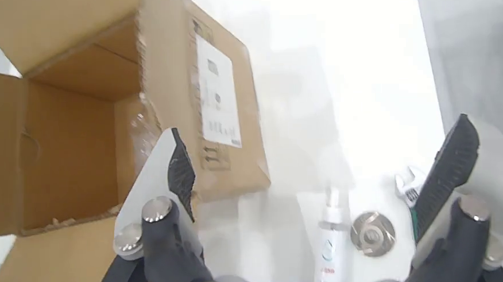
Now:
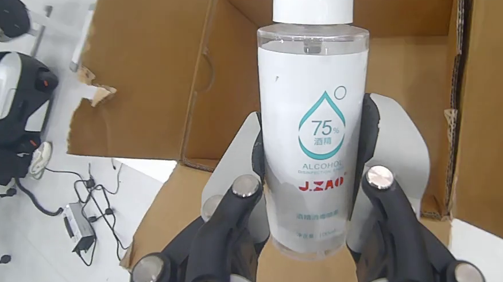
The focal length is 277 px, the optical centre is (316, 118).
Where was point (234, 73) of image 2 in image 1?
[66, 142]
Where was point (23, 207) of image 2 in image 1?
out of view
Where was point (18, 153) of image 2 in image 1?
out of view
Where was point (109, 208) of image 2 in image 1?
out of view
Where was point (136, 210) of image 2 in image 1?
out of view
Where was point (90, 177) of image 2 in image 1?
out of view
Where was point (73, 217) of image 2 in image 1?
out of view
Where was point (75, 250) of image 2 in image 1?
out of view
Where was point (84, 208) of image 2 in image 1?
out of view
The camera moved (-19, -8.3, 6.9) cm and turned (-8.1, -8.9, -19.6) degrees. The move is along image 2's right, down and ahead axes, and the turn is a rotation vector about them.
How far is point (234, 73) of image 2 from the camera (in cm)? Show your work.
Match in image 1: (66, 142)
Lens distortion: too large to triangulate
Depth by eye: about 40.2 cm
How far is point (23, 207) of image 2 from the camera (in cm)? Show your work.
Match in image 1: out of view, so can't triangulate
Depth by eye: about 172.0 cm
